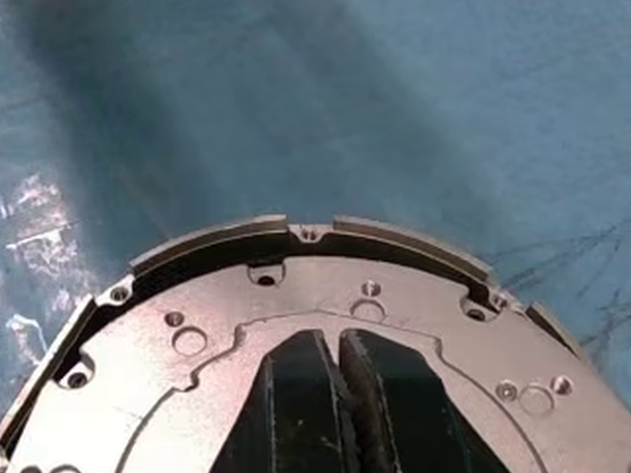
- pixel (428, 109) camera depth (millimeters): 199
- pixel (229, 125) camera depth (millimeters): 193
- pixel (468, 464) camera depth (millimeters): 70
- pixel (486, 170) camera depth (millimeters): 189
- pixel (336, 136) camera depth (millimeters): 192
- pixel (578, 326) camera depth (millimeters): 166
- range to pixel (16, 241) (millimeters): 169
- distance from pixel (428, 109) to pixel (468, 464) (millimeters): 140
